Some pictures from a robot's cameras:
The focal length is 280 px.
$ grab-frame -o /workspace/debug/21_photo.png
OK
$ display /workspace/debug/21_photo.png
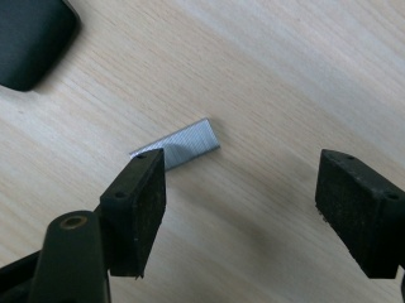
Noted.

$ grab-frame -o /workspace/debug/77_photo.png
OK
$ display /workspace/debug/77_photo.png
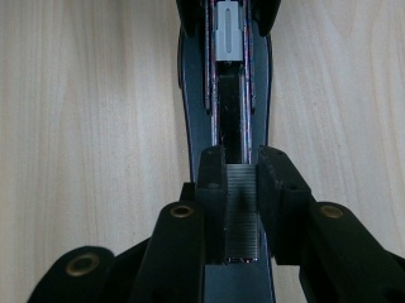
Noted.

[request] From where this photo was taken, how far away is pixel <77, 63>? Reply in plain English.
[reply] Pixel <77, 63> appears at a camera distance of 17 cm.
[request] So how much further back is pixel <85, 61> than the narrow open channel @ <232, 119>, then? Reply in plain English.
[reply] Relative to the camera, pixel <85, 61> is deeper than the narrow open channel @ <232, 119> by 6 cm.
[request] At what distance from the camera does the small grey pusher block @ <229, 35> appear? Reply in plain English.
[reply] In camera coordinates, the small grey pusher block @ <229, 35> has a depth of 10 cm.
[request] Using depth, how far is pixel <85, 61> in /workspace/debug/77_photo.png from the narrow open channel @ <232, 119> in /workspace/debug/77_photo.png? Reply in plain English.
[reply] The narrow open channel @ <232, 119> in /workspace/debug/77_photo.png lies at a distance from pixel <85, 61> in /workspace/debug/77_photo.png of about 11 cm.
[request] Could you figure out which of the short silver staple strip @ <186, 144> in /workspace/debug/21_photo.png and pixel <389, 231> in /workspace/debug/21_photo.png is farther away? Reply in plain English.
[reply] Of the short silver staple strip @ <186, 144> in /workspace/debug/21_photo.png and pixel <389, 231> in /workspace/debug/21_photo.png, the one sitting further away is the short silver staple strip @ <186, 144> in /workspace/debug/21_photo.png.
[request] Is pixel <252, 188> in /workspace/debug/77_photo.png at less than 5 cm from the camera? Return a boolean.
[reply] False
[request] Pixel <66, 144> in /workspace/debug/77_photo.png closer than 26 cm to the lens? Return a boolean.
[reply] True
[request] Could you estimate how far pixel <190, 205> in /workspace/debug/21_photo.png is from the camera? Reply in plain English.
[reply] In camera coordinates, pixel <190, 205> in /workspace/debug/21_photo.png has a depth of 12 cm.
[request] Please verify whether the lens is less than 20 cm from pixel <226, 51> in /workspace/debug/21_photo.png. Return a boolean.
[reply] True
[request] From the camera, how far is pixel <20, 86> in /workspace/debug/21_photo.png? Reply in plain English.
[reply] Measured from the camera, pixel <20, 86> in /workspace/debug/21_photo.png is 11 cm away.
